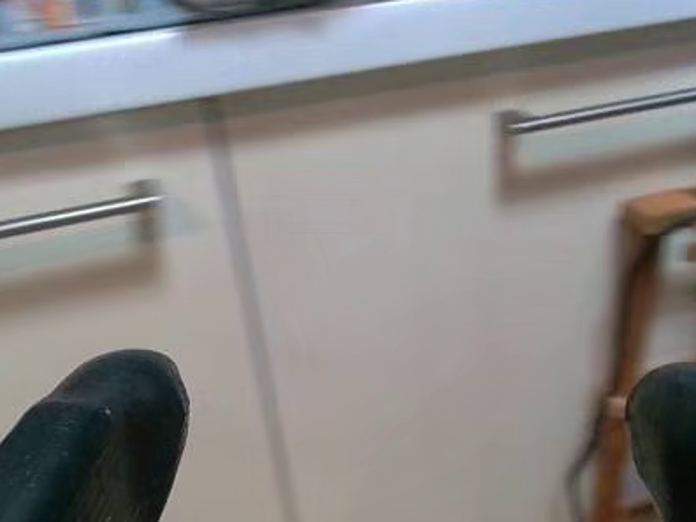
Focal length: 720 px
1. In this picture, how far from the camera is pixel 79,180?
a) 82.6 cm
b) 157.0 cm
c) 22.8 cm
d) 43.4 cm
d
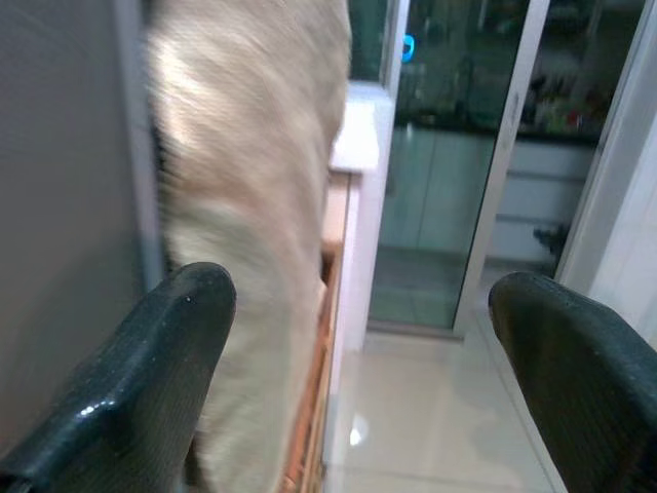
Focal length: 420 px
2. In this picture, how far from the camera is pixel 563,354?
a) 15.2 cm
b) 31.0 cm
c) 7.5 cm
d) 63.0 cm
c
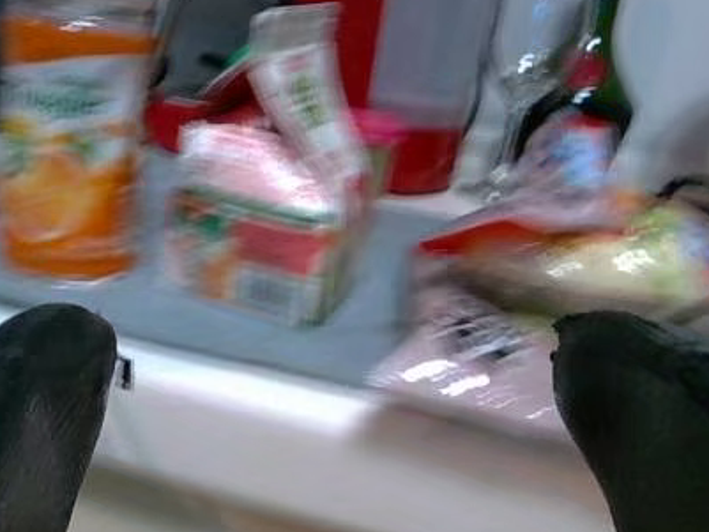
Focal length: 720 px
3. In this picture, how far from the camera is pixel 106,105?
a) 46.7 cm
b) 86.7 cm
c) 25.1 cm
c
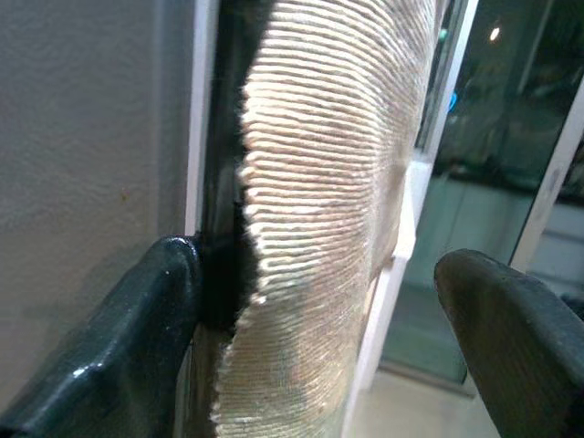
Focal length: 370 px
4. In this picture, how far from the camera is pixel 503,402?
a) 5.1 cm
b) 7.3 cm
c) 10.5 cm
b
